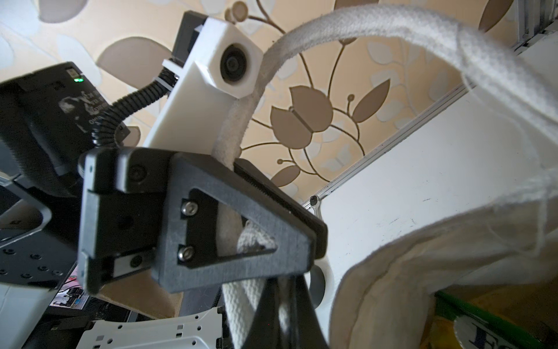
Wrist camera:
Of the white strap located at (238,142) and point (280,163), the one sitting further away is point (280,163).
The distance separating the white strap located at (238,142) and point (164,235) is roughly 61 mm.
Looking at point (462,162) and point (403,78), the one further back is point (403,78).
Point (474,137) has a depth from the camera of 363 mm.
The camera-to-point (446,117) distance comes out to 417 mm.
